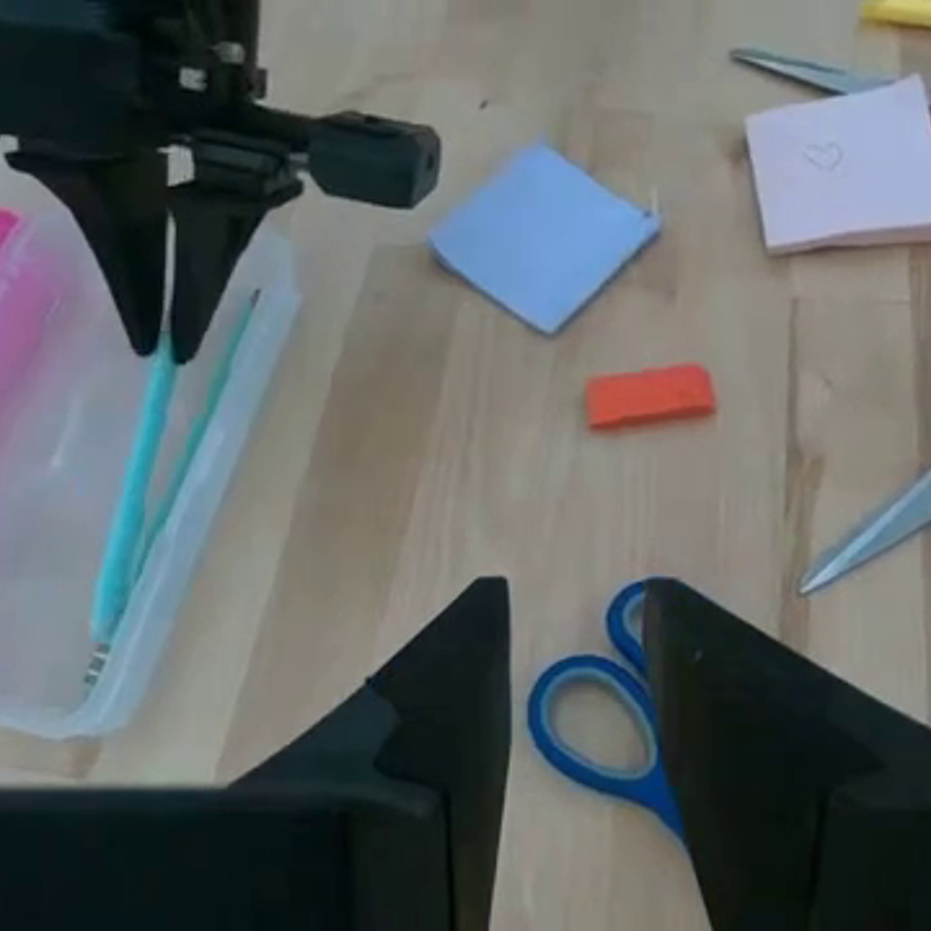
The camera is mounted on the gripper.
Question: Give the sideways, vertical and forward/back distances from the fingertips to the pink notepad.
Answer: right 0.137m; up 0.063m; forward 0.291m

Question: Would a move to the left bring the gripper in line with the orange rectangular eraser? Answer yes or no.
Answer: no

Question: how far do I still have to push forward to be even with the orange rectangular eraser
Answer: around 0.222m

